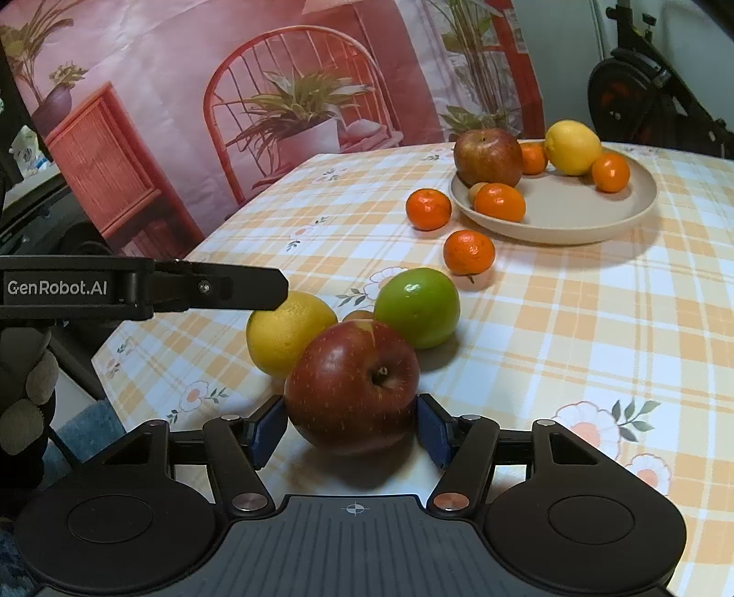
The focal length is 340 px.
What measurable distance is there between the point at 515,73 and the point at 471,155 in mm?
791

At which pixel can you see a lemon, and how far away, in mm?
(287, 335), 185 mm

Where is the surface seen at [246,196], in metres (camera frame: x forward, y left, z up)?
(0.719, 0.241, 0.284)

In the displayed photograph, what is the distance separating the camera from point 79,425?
0.26 m

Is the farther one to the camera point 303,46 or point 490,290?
point 303,46

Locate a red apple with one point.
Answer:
[352,386]

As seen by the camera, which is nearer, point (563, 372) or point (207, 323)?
point (563, 372)

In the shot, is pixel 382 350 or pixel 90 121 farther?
pixel 90 121

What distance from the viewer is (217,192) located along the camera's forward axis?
0.69 m

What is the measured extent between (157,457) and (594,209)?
31.7 centimetres

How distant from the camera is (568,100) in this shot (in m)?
1.00

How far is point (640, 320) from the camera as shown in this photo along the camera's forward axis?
145mm

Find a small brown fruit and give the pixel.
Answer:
(358, 316)

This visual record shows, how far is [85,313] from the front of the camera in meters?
0.08

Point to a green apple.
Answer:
(418, 306)

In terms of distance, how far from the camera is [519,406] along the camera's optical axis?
0.489ft

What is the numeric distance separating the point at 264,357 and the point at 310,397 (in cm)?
7.8

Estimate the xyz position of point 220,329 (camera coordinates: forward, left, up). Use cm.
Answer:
(30.5, 12.3, -0.8)

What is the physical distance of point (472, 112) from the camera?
0.75 m

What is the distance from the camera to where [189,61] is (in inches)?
19.41

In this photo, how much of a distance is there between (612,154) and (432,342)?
9.91 inches
